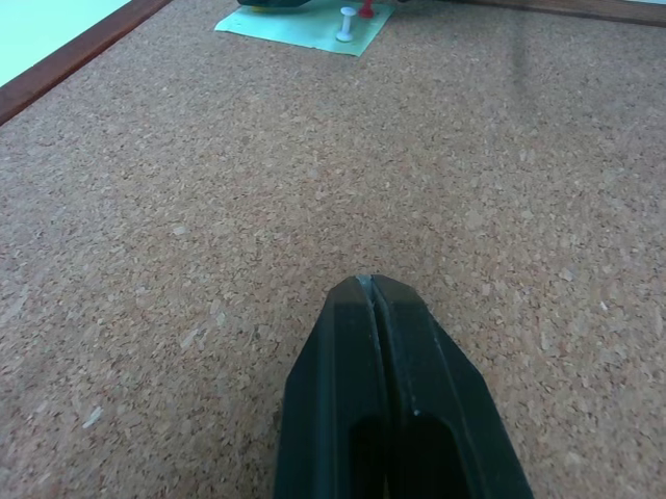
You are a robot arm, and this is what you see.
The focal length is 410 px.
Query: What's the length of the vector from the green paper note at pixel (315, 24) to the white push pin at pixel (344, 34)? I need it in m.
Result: 0.020
